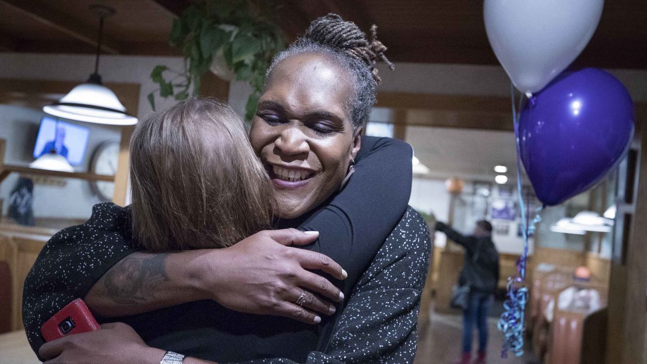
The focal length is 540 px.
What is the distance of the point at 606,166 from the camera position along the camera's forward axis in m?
2.09

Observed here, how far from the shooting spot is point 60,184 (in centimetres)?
609

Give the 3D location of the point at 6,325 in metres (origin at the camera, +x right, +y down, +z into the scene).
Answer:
(-1.49, 0.68, 2.56)

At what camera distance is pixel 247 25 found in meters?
2.17

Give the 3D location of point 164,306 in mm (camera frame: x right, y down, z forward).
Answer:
(-240, 187, 817)

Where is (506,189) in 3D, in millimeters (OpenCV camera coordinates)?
(4550, 188, 13492)

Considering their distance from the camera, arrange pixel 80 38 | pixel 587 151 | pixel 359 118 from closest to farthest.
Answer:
pixel 359 118
pixel 587 151
pixel 80 38

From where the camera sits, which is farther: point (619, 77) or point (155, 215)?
point (619, 77)

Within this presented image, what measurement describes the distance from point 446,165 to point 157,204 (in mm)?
11384

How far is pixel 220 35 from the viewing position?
7.10 ft

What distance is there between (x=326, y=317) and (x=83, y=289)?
0.38 m

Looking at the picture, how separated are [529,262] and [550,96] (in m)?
9.08

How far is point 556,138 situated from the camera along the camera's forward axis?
207 centimetres

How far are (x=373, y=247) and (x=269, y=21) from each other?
5.27 feet

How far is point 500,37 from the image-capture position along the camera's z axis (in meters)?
2.05

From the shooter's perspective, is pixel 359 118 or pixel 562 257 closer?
pixel 359 118

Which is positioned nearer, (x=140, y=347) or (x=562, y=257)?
(x=140, y=347)

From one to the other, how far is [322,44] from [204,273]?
0.45 meters

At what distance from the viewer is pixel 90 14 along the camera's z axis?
3.26 meters

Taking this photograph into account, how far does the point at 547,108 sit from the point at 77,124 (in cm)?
512

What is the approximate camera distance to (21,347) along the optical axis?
6.09 feet

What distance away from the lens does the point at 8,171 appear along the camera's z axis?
14.0ft

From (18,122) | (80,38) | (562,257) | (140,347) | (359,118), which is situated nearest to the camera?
(140,347)
